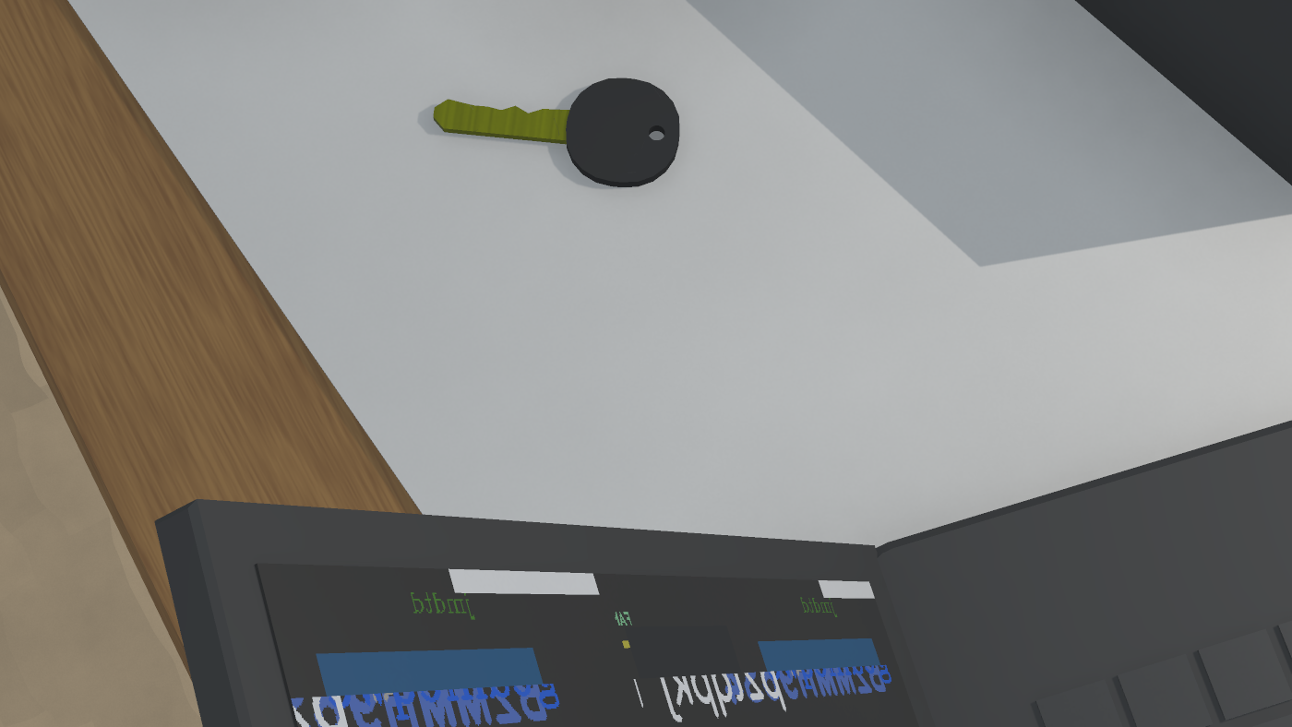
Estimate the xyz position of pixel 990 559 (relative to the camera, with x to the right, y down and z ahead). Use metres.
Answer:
(0.077, 0.044, 0.440)

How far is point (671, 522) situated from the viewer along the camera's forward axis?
1.492 ft

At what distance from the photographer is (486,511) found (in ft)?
1.49

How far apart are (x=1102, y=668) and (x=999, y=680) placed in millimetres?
23

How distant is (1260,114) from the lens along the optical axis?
1.541 ft

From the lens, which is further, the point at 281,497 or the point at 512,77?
the point at 512,77

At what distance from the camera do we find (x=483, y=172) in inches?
18.95

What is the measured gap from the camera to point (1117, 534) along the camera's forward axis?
0.44 metres

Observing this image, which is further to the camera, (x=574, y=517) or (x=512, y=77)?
(x=512, y=77)

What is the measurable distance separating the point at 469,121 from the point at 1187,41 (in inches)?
6.84

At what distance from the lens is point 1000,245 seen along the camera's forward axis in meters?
0.48

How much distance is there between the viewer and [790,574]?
40.0 centimetres

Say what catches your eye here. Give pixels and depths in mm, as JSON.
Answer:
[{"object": "key", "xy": [588, 129], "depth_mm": 481}]

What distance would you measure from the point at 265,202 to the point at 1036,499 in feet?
0.65

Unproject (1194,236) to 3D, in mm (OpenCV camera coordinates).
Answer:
(133, -31, 477)

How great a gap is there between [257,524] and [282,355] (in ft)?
0.67

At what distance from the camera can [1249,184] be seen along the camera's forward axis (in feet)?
1.58

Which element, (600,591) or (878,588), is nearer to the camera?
(600,591)
